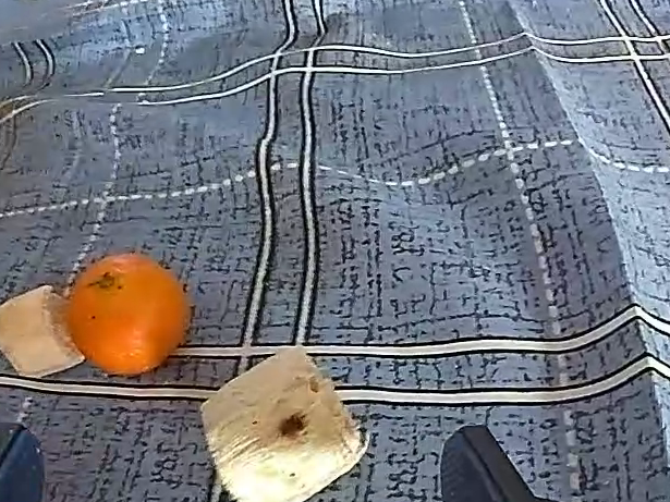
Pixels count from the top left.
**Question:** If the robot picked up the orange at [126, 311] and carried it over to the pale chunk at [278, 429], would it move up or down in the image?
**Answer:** down

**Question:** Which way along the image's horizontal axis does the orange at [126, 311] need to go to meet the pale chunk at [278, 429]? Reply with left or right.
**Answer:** right

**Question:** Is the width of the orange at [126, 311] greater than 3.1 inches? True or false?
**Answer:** false

